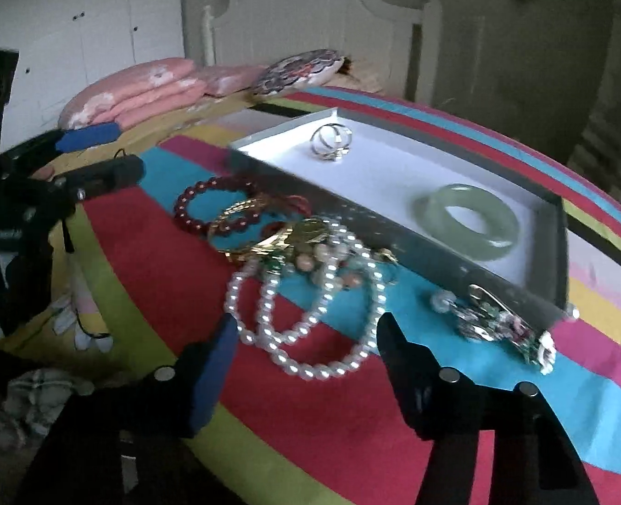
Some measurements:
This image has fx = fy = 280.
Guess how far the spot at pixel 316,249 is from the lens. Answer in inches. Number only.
6.6

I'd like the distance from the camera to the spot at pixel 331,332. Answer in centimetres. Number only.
14.7

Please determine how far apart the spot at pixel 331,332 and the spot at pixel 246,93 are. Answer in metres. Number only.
1.362

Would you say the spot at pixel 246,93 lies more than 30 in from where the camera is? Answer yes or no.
Yes

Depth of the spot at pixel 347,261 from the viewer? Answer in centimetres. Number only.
16.7

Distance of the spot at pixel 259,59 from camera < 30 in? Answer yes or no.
No

